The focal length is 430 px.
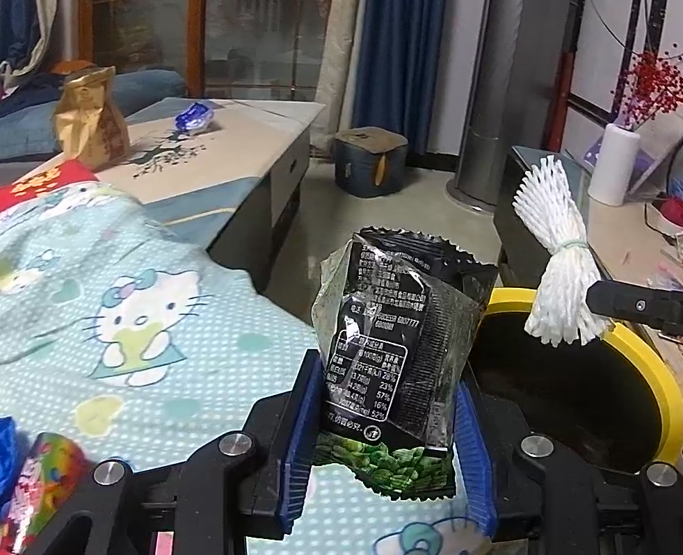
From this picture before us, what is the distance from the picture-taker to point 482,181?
5.814 feet

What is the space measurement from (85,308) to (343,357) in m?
0.28

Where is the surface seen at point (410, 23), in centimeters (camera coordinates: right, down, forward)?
(28.8, -115.0, 168.0)

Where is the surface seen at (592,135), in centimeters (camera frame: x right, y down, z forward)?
(97.6, -55.6, 139.8)

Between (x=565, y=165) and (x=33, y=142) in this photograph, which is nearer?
(x=565, y=165)

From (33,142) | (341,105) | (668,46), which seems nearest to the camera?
(668,46)

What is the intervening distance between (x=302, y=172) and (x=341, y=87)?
622 mm

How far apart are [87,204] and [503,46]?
5.343 ft

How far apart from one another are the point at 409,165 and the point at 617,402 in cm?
190.4

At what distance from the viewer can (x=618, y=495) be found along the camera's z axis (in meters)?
0.06

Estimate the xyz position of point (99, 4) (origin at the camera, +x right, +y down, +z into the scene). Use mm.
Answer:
(-1579, -1661, 1956)

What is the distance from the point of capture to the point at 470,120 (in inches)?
67.55

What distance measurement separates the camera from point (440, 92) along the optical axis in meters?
1.96

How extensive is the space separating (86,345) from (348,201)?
160.0 cm

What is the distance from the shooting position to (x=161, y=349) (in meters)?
0.28

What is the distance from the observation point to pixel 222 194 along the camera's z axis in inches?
32.80

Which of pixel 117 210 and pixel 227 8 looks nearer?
pixel 117 210

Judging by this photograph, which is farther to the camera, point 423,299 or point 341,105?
point 341,105

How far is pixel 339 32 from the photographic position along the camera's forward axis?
5.713ft

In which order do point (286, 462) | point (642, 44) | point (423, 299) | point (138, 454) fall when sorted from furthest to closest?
point (642, 44) > point (138, 454) > point (423, 299) > point (286, 462)

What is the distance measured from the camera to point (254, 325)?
30.4 cm

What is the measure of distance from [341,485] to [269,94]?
2.43 metres

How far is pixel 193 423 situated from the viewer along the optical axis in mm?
225
